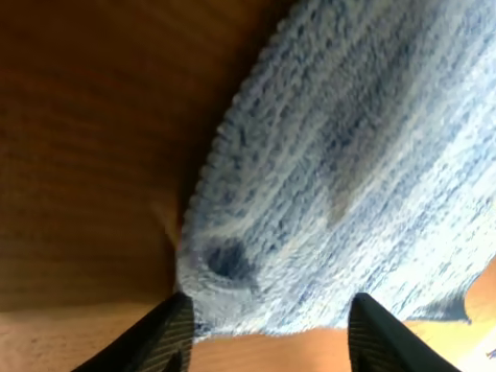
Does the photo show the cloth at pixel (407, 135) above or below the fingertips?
In the photo, the cloth at pixel (407, 135) is above the fingertips.
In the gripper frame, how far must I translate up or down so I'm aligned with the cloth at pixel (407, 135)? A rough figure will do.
Go 0.04 m up.
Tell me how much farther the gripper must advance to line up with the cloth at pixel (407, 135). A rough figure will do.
About 0.03 m.
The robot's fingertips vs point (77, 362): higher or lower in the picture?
The robot's fingertips are higher in the picture.
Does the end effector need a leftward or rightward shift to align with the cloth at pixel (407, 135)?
Confirmed: right.
